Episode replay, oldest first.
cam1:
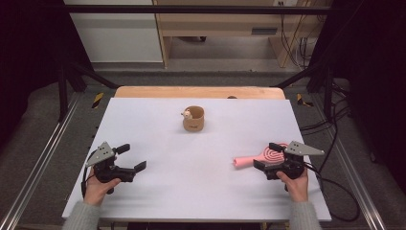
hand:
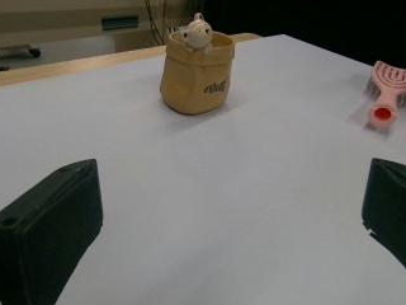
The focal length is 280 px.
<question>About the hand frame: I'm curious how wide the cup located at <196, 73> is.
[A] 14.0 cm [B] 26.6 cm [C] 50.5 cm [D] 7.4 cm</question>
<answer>D</answer>
